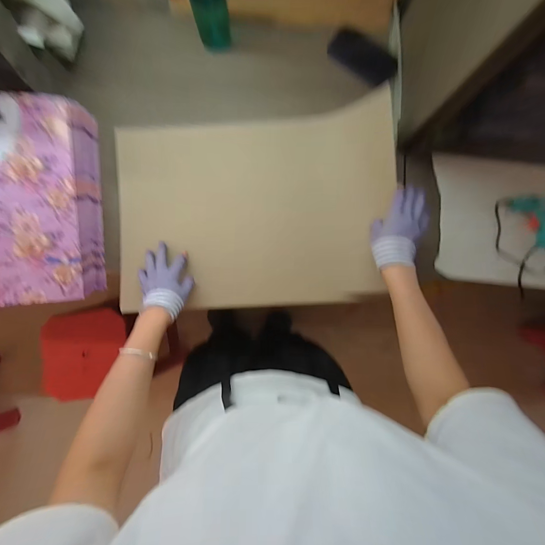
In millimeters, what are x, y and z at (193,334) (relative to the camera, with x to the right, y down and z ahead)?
(-382, 299, 1321)

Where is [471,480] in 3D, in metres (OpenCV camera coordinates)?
(0.167, 0.174, 0.228)

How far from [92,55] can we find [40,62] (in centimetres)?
13.3

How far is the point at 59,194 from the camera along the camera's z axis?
0.529 m

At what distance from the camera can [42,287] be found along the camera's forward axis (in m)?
0.521

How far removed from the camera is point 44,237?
522 millimetres

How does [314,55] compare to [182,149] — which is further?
[314,55]

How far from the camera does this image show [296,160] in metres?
0.627

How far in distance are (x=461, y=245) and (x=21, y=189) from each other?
1008 millimetres

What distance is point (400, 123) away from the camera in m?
0.634

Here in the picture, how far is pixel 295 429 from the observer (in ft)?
0.932

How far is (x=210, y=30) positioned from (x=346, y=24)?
12.78 inches

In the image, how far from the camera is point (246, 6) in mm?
678

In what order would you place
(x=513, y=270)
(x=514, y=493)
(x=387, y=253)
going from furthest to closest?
1. (x=513, y=270)
2. (x=387, y=253)
3. (x=514, y=493)

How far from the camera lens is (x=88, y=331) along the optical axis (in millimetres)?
902

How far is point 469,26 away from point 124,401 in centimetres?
76.3

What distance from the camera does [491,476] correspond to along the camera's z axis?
0.754 ft

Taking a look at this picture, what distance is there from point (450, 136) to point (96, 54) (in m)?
0.846

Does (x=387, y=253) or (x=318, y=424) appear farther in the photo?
(x=387, y=253)

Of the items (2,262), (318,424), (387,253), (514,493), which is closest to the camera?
(514,493)

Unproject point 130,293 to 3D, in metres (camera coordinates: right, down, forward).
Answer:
(-0.305, 0.044, 0.585)

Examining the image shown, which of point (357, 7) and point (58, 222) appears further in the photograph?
point (357, 7)

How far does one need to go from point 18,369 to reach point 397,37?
2171 mm
